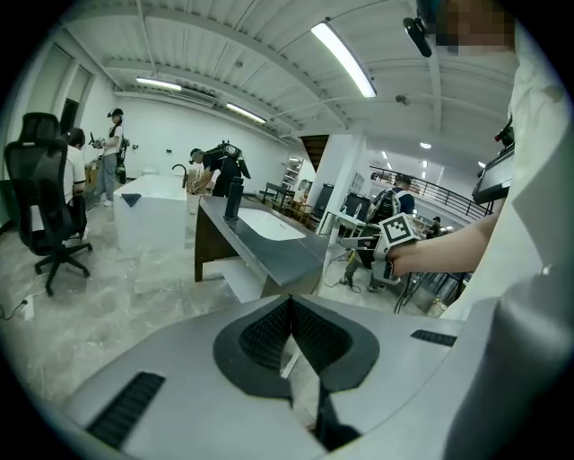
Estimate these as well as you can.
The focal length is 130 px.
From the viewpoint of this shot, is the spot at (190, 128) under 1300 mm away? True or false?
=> False.
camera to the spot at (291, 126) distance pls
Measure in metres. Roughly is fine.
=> Somewhere near 3.47 m.
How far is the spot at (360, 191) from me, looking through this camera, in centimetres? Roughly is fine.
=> Estimated at 468 cm.
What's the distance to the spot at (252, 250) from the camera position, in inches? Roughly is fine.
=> Close to 16 in.
